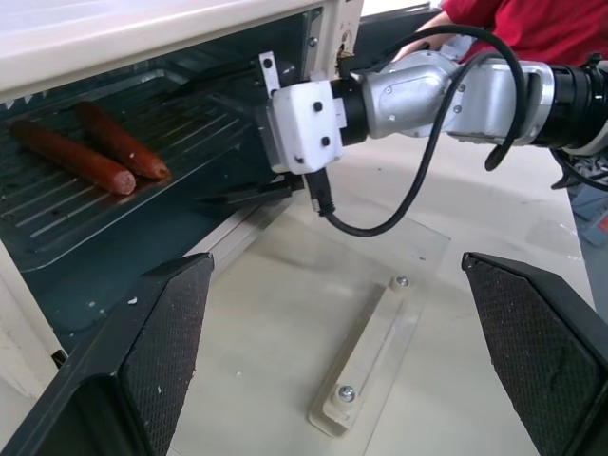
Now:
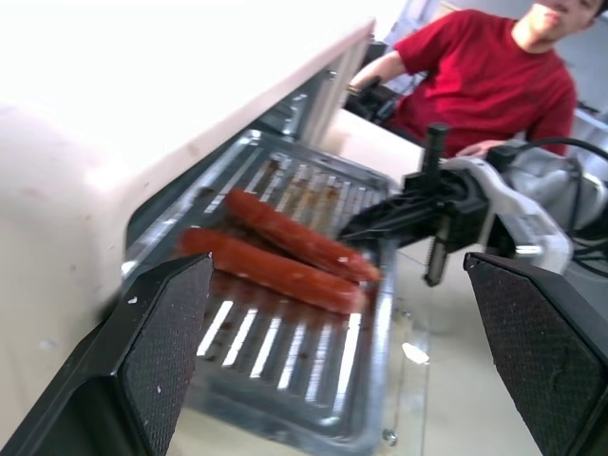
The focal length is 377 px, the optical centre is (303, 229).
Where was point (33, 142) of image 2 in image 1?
out of view
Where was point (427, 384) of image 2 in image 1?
[442, 338]
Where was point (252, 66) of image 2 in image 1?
[167, 19]
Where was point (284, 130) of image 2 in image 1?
hidden
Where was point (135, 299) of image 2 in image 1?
on the gripper
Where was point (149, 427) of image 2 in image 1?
on the gripper
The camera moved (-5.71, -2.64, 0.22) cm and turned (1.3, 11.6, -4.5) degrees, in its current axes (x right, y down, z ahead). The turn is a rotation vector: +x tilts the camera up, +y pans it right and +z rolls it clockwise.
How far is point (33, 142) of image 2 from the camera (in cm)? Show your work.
In image 1: out of view, so can't triangulate
Depth ≈ 6.8 cm
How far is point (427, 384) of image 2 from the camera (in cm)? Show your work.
In image 1: (442, 338)
Lens distortion: small
Corrected for the turn = (442, 338) rotated by (-1.3, -11.6, 4.5) degrees = (352, 349)
Parallax in x = 352 − 427 = -75 px
Pixels from centre = 352 − 303 = 49 px
Depth = (focal length × move right − pixels from centre × move ahead) / parallax = (377 × (-5.71) − 49 × 0.22) / (-75) = (-2152.67 − 10.78) / (-75) = -2163.45 / (-75) = 28.8 cm
